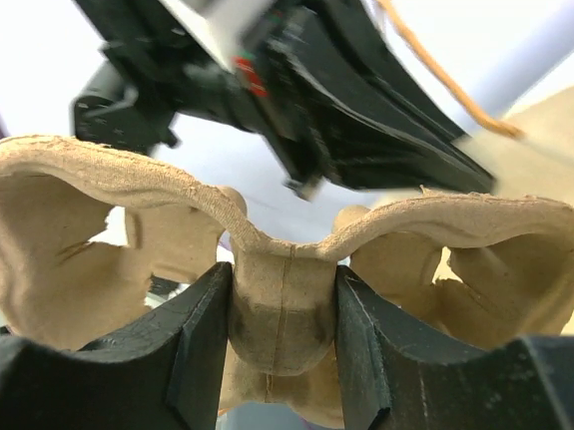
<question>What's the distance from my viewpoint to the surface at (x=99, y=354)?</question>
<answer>6.0 centimetres</answer>
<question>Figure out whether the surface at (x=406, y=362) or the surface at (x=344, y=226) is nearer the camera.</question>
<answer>the surface at (x=406, y=362)</answer>
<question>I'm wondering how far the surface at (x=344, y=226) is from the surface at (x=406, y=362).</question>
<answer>5.7 centimetres</answer>
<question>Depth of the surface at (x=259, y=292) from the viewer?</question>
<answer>12.0 centimetres</answer>
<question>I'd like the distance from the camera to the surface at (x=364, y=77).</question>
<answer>17.5 centimetres</answer>
